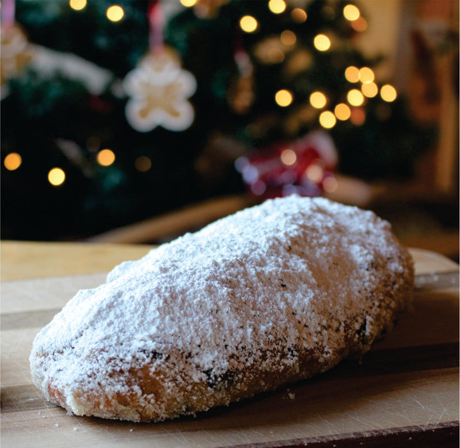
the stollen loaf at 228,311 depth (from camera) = 453 mm
